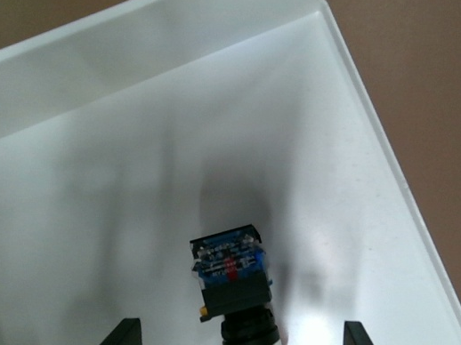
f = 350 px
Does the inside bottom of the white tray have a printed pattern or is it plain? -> It is plain white, with only soft shadows and glare on it.
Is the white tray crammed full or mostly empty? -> Mostly empty
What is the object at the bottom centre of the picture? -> A small electronic device with a circuit board
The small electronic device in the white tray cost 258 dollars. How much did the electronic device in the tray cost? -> The electronic device cost 258 dollars.
